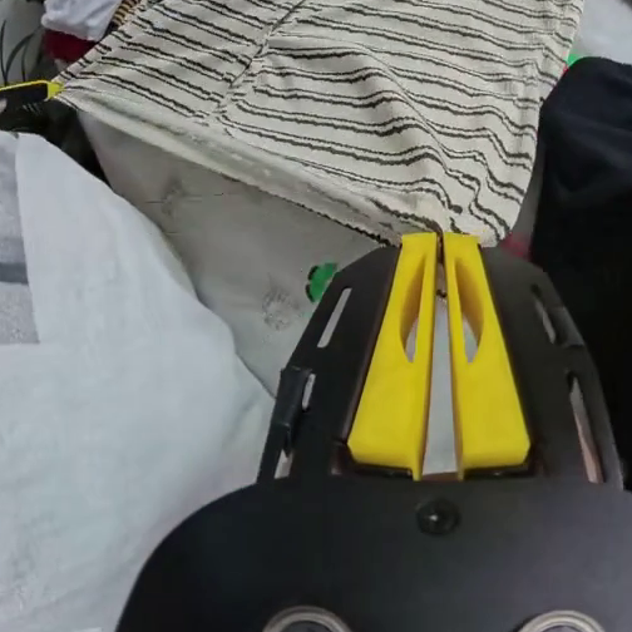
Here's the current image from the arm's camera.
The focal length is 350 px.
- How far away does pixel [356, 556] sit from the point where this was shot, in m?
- 0.048 meters or so.
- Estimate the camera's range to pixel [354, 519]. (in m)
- Depth: 0.052 meters.
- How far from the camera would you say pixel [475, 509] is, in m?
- It's 0.047 meters away.
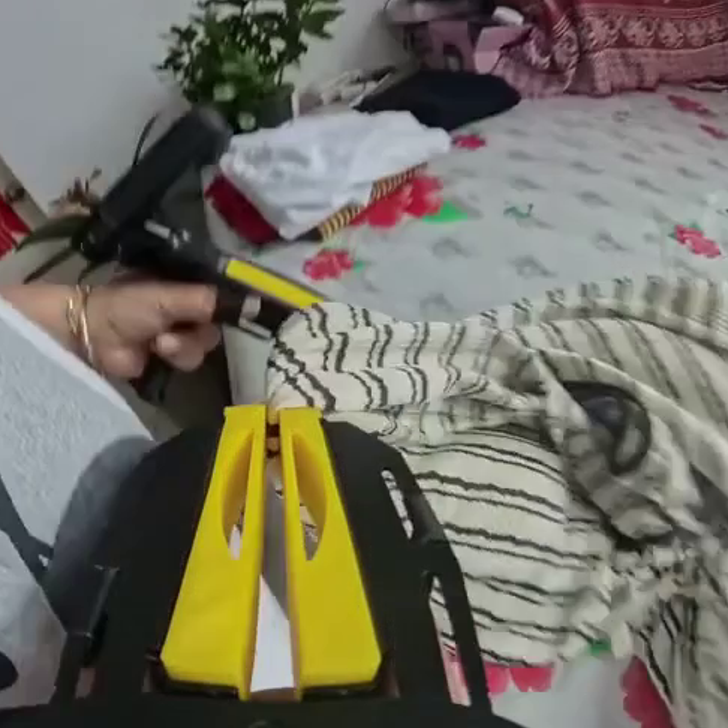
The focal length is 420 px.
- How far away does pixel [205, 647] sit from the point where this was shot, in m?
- 0.053 meters or so.
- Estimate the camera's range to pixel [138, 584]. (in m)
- Depth: 0.060 meters.
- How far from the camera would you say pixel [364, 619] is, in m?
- It's 0.062 meters away.
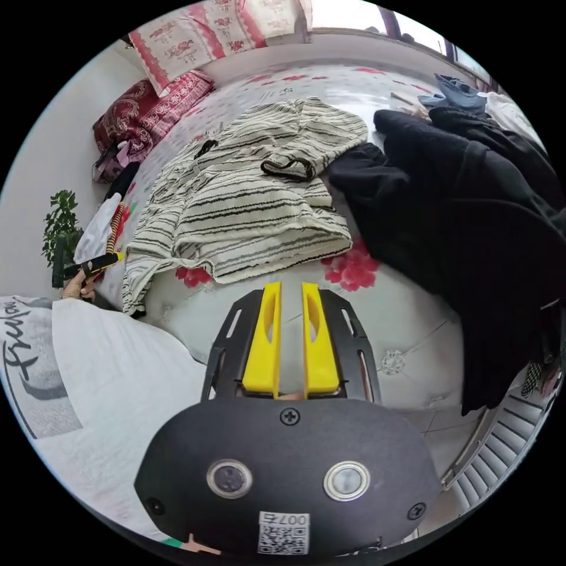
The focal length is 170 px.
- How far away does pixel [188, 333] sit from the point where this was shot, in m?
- 0.306 meters or so.
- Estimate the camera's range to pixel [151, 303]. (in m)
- Depth: 0.356 meters.
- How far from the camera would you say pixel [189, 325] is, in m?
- It's 0.311 meters away.
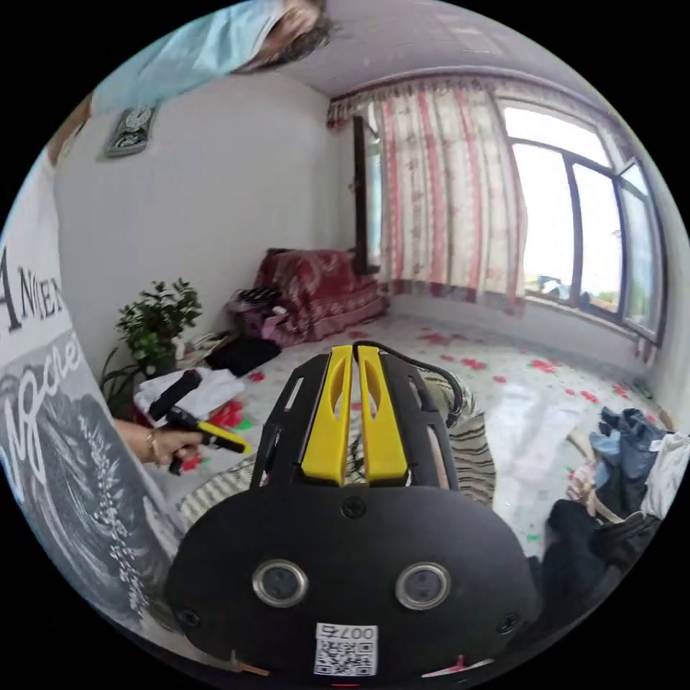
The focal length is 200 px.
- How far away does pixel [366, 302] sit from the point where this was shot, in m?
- 1.860 meters or so.
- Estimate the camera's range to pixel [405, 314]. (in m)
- Depth: 2.018 meters.
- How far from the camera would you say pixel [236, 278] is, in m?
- It's 1.503 meters away.
